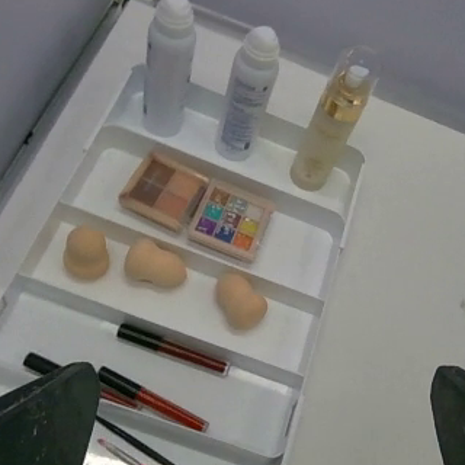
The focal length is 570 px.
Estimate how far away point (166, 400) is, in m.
0.486
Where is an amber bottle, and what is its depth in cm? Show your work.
Position in the image: (329, 121)
Endpoints: (315, 109), (354, 129)
Size in pixels = sqrt((354 - 315)^2 + (129 - 109)^2) = 44 px
Actual size: about 4.2 cm
Depth = focal length * actual size / size in pixels = 570 * 4.2 / 44 = 54.4 cm
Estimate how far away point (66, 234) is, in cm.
53.3
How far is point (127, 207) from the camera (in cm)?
54.4
